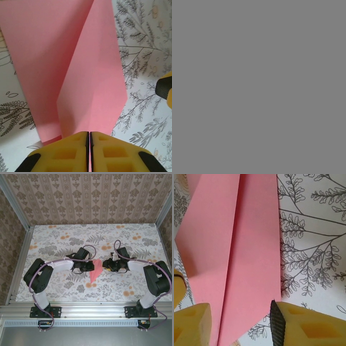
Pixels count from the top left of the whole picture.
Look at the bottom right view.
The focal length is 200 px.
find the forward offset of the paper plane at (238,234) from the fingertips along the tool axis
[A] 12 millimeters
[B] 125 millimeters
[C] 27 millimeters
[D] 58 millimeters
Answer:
D
